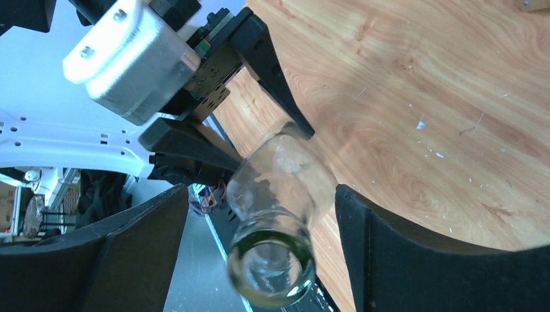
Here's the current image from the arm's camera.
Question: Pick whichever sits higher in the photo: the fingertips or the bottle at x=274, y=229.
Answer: the fingertips

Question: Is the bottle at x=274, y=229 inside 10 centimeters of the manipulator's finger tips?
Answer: yes

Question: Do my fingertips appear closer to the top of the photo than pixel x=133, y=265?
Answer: yes

